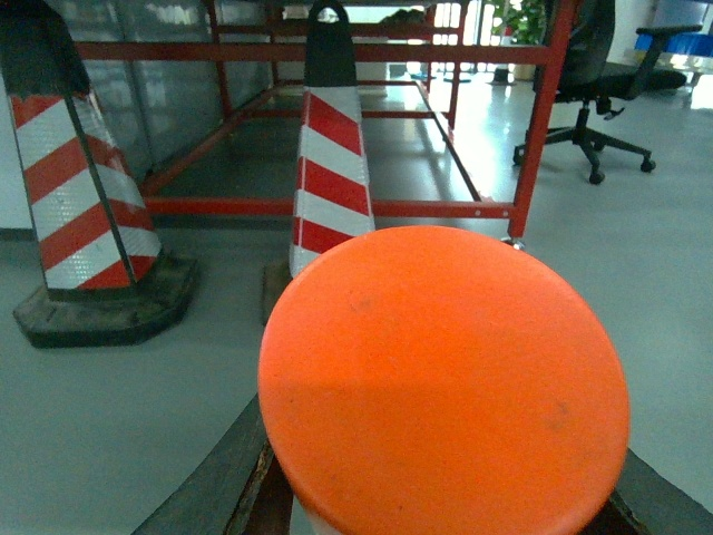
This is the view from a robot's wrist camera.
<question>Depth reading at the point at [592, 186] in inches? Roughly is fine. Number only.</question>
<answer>75</answer>
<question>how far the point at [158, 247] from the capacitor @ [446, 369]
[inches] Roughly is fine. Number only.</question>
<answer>47</answer>
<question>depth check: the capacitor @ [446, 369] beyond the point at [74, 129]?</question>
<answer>nope</answer>
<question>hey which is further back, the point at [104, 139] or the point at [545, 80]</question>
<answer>point at [545, 80]</answer>
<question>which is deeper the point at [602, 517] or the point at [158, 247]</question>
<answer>point at [158, 247]</answer>
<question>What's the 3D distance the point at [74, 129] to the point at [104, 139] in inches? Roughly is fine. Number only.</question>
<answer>3</answer>
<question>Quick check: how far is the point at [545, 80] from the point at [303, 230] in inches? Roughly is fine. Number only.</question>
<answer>28</answer>
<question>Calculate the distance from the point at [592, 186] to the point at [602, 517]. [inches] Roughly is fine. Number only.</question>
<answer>83</answer>
